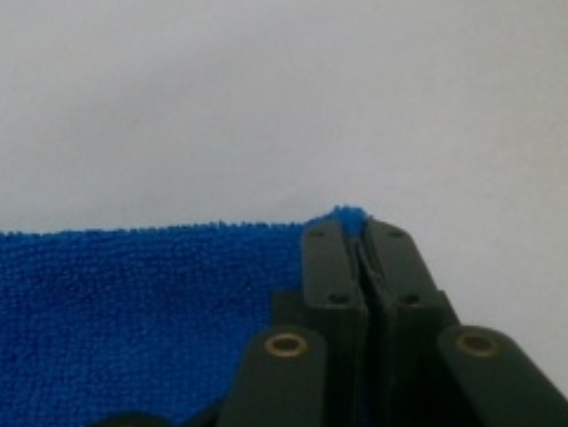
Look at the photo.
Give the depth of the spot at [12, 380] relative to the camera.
9.9 centimeters
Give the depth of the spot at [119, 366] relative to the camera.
10.2 centimeters
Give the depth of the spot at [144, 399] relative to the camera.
9.8 centimeters
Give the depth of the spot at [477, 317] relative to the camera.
13.2 centimeters
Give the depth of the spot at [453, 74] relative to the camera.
16.8 centimeters
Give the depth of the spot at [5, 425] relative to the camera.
9.5 centimeters
